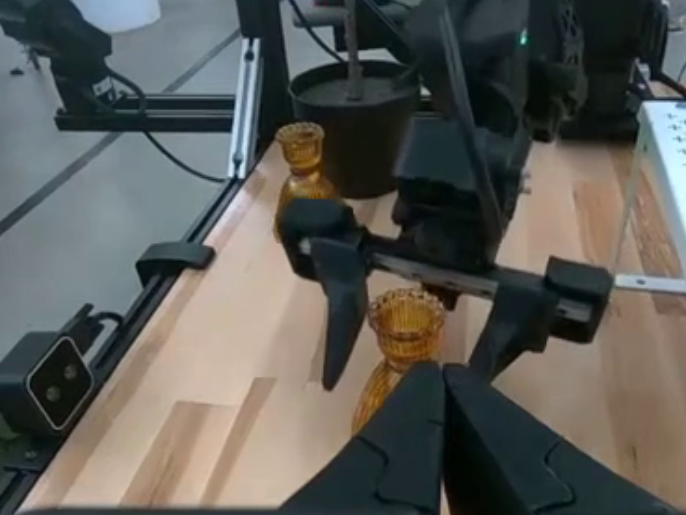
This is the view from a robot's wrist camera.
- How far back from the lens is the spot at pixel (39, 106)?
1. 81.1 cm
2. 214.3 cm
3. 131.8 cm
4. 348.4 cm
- 4. 348.4 cm
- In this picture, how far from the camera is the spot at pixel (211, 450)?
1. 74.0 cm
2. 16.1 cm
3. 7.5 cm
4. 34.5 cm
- 4. 34.5 cm
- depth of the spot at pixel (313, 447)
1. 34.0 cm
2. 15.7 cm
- 1. 34.0 cm
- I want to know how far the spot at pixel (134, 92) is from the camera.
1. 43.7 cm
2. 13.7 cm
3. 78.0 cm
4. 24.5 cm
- 3. 78.0 cm
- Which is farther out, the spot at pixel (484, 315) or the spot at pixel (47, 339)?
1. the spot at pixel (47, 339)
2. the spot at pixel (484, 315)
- 2. the spot at pixel (484, 315)
